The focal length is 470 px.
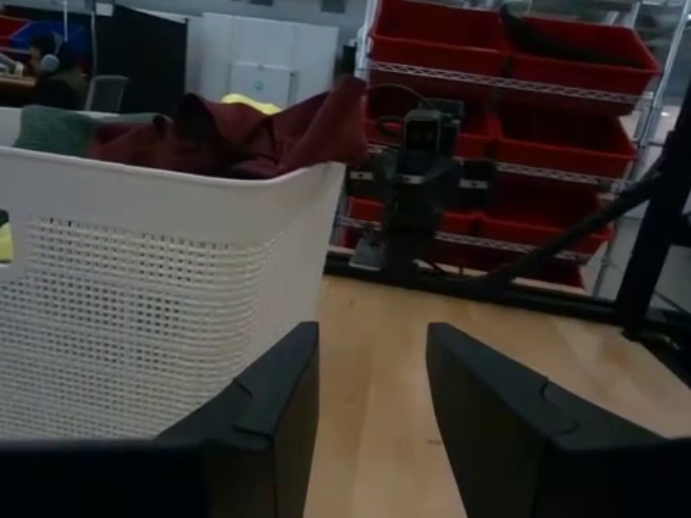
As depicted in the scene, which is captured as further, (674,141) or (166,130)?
(674,141)

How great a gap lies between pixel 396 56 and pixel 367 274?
1.510 m

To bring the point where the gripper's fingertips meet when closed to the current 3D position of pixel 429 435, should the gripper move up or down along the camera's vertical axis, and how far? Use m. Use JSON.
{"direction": "down", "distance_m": 0.140}

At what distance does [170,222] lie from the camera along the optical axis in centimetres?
17.4

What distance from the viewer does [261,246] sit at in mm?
190

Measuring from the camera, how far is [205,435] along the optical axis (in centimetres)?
5.8

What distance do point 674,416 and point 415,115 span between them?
1.478 ft

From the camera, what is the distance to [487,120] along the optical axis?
2.075 metres

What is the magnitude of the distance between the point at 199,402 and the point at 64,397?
6.5 cm

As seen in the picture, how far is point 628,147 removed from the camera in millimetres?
2166

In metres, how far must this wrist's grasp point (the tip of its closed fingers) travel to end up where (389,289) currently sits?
0.686

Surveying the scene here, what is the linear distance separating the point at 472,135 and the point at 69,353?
2.050 m

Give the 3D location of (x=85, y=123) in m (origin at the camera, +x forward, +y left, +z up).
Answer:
(0.375, 0.213, 0.111)

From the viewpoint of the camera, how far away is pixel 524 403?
6.8cm

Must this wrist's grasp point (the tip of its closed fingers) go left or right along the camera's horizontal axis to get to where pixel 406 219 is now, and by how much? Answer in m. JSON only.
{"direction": "right", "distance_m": 0.071}

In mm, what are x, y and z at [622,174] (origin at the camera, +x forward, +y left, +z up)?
(2199, -1294, 393)

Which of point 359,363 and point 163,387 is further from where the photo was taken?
point 359,363

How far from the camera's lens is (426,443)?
41.0 centimetres

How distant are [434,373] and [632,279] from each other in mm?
785

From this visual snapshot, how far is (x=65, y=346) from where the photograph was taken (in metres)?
0.199

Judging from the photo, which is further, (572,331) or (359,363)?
(572,331)

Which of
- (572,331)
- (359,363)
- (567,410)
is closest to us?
(567,410)

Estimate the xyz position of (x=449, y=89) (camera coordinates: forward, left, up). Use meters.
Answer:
(2.053, -0.455, 0.740)

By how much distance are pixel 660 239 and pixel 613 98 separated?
1668mm

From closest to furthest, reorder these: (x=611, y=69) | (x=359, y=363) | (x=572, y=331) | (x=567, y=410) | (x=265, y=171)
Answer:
1. (x=567, y=410)
2. (x=265, y=171)
3. (x=359, y=363)
4. (x=572, y=331)
5. (x=611, y=69)

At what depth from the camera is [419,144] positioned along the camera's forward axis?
1.964 ft

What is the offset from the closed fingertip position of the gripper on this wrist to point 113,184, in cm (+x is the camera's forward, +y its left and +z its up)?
(6.1, 9.4, 4.8)
